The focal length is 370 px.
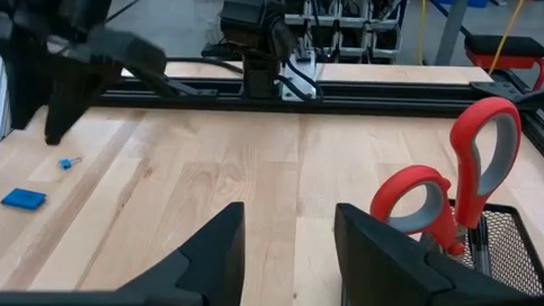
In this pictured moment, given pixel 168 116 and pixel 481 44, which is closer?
pixel 168 116

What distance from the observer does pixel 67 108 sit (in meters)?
0.282

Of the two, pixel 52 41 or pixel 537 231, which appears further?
pixel 537 231

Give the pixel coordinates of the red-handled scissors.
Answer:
(469, 196)

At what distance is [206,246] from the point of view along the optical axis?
7.4 centimetres

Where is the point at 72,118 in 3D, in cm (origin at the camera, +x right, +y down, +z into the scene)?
(-16.3, -2.8, 28.8)

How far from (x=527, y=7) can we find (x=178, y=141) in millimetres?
4527

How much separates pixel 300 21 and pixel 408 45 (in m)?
1.099

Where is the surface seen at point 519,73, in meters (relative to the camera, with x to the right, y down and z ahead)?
(1.446, -0.465, 2.188)

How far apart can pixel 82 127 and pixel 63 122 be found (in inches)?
10.12

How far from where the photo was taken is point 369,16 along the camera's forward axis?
1991 mm

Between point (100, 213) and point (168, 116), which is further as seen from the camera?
point (168, 116)

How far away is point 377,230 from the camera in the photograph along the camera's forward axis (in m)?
0.086

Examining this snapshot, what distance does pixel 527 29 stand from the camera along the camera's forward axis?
127.99 inches

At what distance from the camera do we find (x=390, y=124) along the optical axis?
0.523 m

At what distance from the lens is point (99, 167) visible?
445 millimetres

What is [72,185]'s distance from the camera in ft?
1.369

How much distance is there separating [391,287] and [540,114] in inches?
21.85
